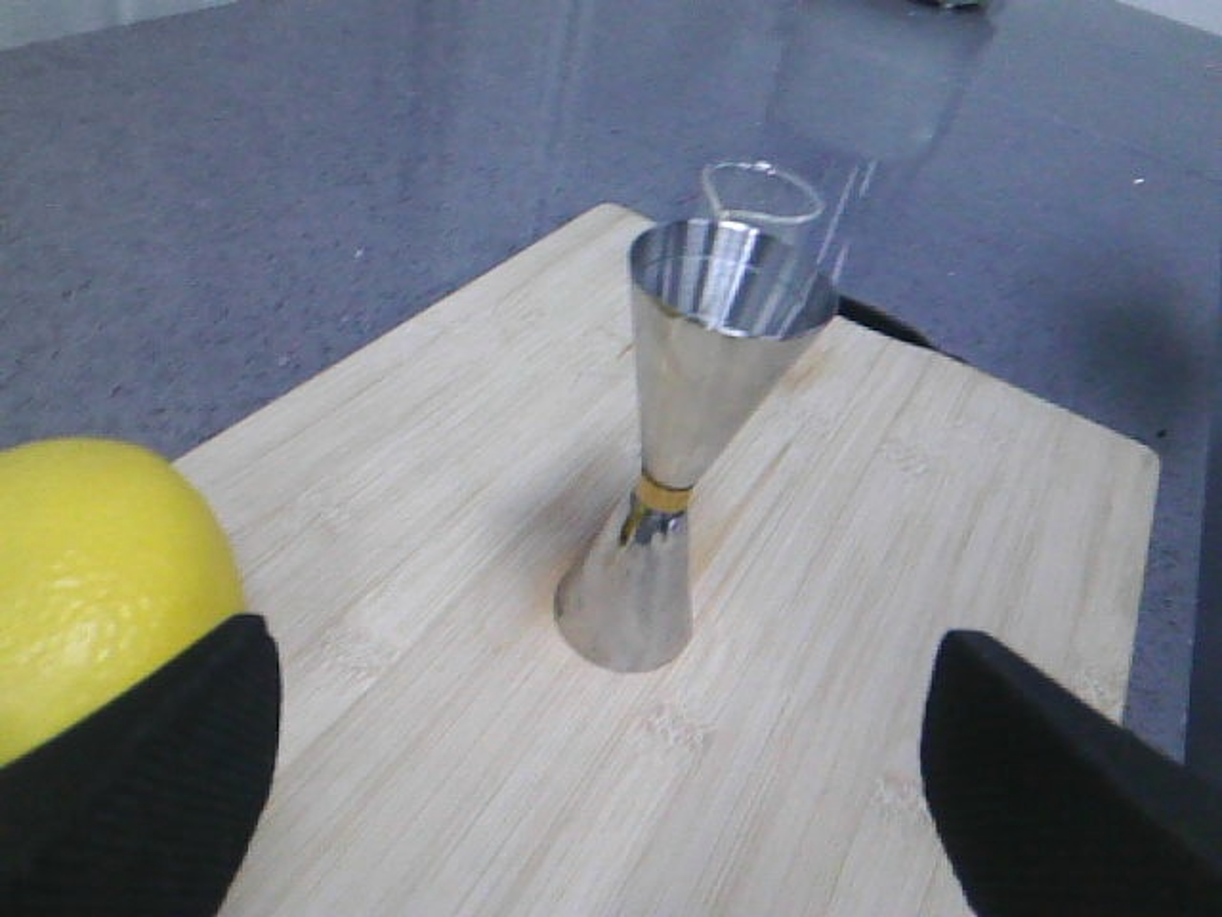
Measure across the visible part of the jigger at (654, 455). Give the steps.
Real size ≈ 12.3 cm
Endpoints: (571, 644), (755, 228)
Size in pixels = sqrt((755 - 571)^2 + (644 - 228)^2) = 455 px
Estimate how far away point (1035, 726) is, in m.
0.091
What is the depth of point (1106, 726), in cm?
9.2
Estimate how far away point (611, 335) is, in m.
0.387
